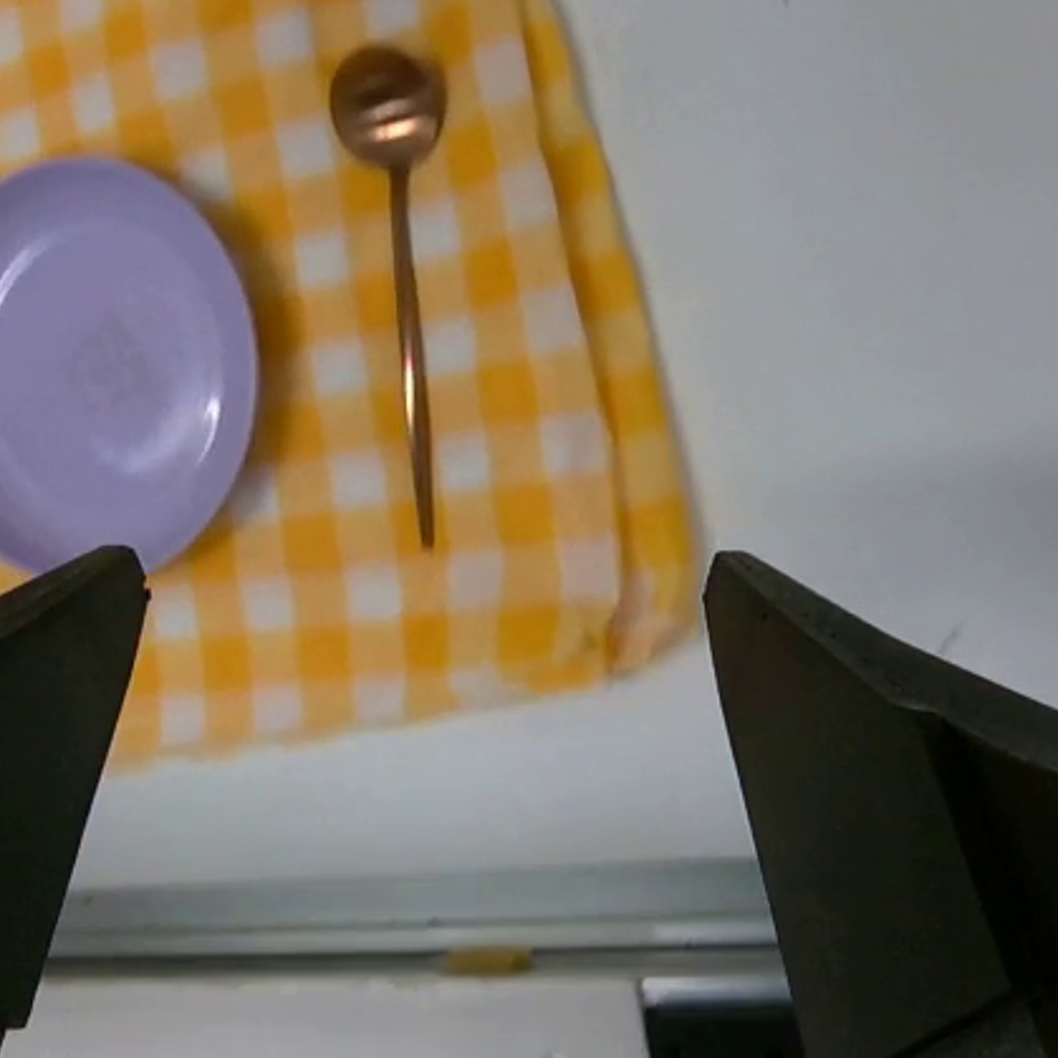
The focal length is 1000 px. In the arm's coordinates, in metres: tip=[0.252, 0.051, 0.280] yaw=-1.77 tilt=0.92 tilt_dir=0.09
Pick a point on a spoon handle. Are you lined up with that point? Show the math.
Spoon handle: at (417, 412)
Where the gripper would land if lowered straight down: (681, 490)
Offset right in the picture ≈ -0.112 m
Offset up in the picture ≈ 0.031 m
Picture right, in the arm's axes = (cos(yaw), sin(yaw)) = (cos(-1.77), sin(-1.77)) = (-0.198, -0.980)
Picture up, in the arm's axes = (-sin(yaw), cos(yaw)) = (0.980, -0.198)
Move = offset right * picture right + offset up * picture up = -0.112 * (-0.198, -0.980) + 0.031 * (0.980, -0.198) = (0.053, 0.104) m
Goal = tip + move = (0.252, 0.051) + (0.053, 0.104) = (0.305, 0.155) m
Length of the move = sqrt(0.053^2 + 0.104^2) = 0.117 m
Lined up (within 0.02 m)? 0.117 >= 0.02, so no
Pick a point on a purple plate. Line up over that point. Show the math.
Purple plate: at (79, 344)
Where the gripper would land if lowered straight down: (681, 490)
Offset right in the picture ≈ -0.291 m
Offset up in the picture ≈ 0.066 m
Picture right, in the arm's axes = (cos(yaw), sin(yaw)) = (cos(-1.77), sin(-1.77)) = (-0.198, -0.980)
Picture up, in the arm's axes = (-sin(yaw), cos(yaw)) = (0.980, -0.198)
Move = offset right * picture right + offset up * picture up = -0.291 * (-0.198, -0.980) + 0.066 * (0.980, -0.198) = (0.122, 0.272) m
Goal = tip + move = (0.252, 0.051) + (0.122, 0.272) = (0.374, 0.323) m
Length of the move = sqrt(0.122^2 + 0.272^2) = 0.298 m
Lined up before moving (within 0.02 m)? 0.298 >= 0.02, so no
